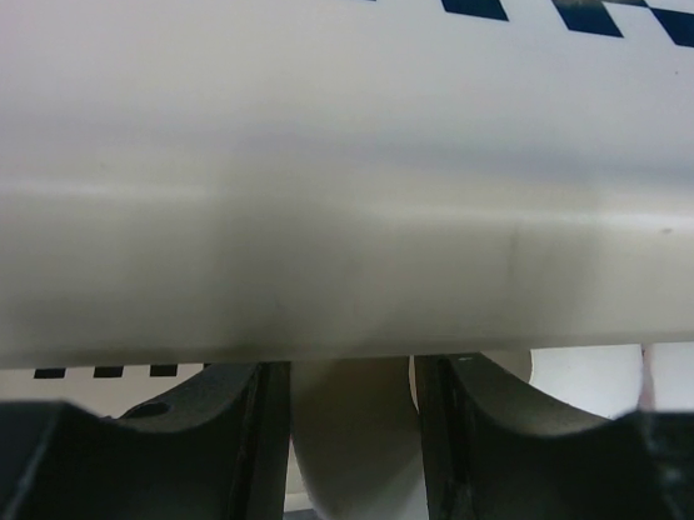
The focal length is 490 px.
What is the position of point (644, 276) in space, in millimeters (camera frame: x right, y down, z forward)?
(40, 2, 65)

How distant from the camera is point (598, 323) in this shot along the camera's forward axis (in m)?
0.07

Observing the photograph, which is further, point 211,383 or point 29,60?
point 211,383

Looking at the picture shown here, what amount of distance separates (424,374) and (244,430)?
53mm

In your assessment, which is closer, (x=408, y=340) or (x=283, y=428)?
(x=408, y=340)

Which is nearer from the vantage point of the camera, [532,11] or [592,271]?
[592,271]

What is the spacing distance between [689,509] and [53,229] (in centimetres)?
5.5

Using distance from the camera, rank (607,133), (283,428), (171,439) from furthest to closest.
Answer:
1. (283,428)
2. (607,133)
3. (171,439)

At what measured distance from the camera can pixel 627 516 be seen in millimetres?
35

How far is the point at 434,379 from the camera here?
0.10m

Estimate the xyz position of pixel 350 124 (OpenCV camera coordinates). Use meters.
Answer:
(0.000, -0.016, 0.059)

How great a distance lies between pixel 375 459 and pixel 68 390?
6.58 inches

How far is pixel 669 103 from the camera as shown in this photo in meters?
0.08

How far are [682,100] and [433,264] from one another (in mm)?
59

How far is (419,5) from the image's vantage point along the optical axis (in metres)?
0.08

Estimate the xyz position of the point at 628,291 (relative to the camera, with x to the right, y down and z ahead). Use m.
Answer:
(0.039, 0.004, 0.066)

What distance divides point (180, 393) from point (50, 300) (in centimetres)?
3.9

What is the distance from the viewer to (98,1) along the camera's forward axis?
0.06 metres

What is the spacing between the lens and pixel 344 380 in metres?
0.13

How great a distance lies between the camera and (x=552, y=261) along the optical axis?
0.06 metres

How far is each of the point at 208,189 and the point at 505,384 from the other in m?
0.06

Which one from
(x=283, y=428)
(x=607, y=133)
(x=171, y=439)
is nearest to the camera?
(x=171, y=439)

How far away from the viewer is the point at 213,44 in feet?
0.21
